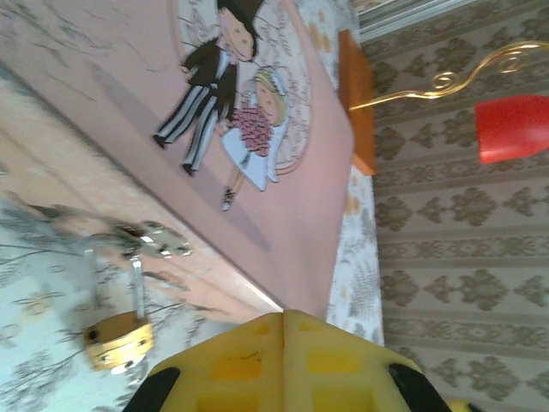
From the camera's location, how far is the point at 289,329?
0.079 meters

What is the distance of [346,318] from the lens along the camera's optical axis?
454mm

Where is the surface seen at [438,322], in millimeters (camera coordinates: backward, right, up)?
(-583, 284, -204)

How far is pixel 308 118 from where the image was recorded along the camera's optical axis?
21.4cm

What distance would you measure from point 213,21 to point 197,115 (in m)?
0.047

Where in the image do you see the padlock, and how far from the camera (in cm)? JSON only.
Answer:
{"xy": [120, 339], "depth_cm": 15.5}

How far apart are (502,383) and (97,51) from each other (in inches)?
26.59

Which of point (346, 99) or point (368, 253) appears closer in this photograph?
point (346, 99)

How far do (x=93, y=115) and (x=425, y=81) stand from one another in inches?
26.77

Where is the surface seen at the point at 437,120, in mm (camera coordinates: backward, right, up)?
(-623, 299, 161)

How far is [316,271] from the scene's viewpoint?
20.1cm

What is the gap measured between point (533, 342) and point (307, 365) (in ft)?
2.011

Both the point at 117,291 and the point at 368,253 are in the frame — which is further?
the point at 368,253

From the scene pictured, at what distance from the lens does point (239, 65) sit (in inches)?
6.20

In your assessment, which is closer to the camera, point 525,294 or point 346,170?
point 346,170

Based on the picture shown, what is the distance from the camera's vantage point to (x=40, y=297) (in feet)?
0.500

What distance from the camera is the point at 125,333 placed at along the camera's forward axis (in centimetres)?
15.8

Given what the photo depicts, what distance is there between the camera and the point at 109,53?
101mm
